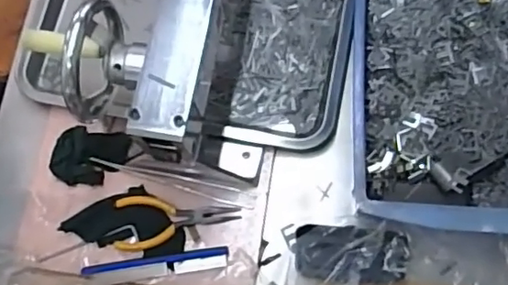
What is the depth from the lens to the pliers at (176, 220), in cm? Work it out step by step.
Edges: (118, 209), (241, 209)
Physical size across the line of sight ≈ 12.4 cm
Apparent size = 241 - 118 = 123 px
Focal length ≈ 560 px
Distance = focal length * physical size / apparent size = 560 * 12.4 / 123 = 56.5 cm
